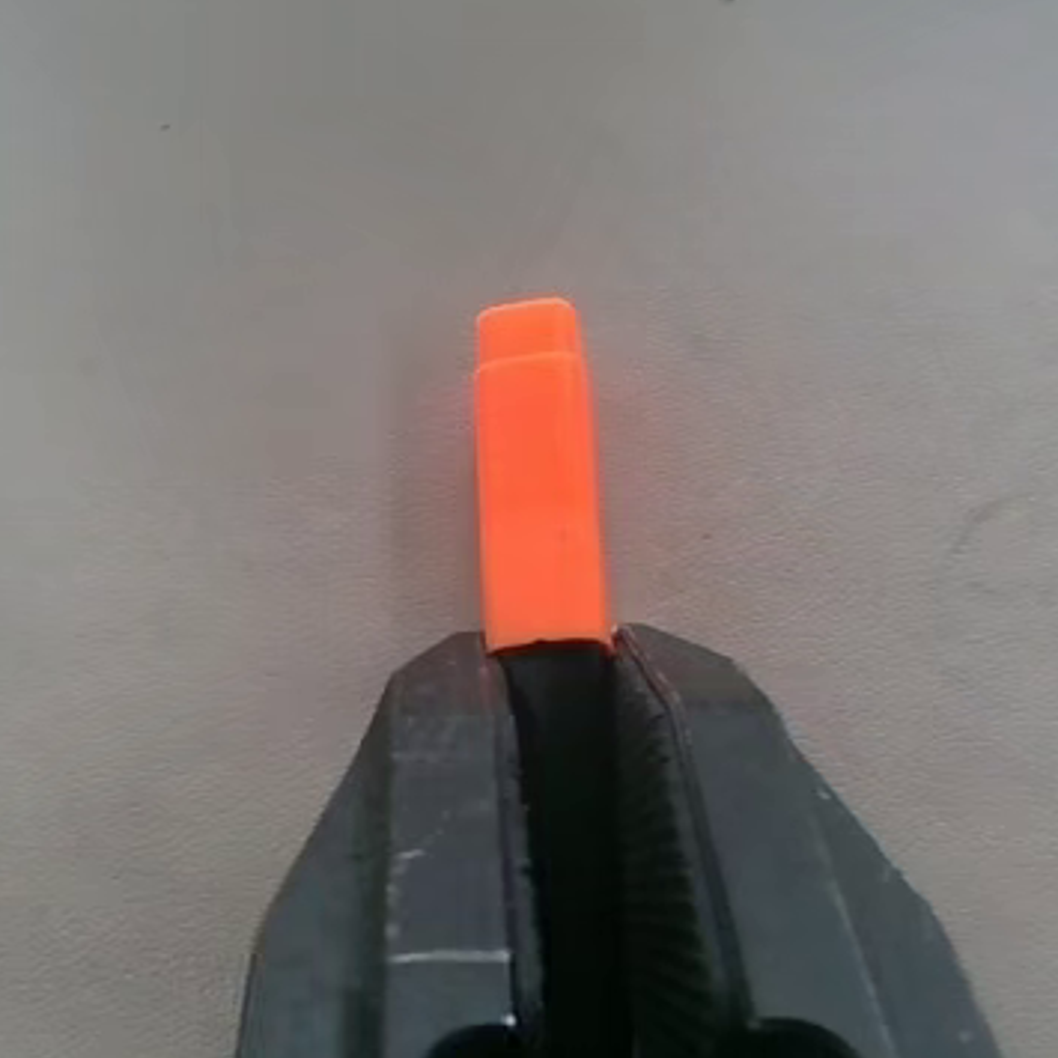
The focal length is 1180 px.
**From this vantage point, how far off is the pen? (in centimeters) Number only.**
9.6

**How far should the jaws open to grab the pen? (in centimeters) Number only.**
1.0

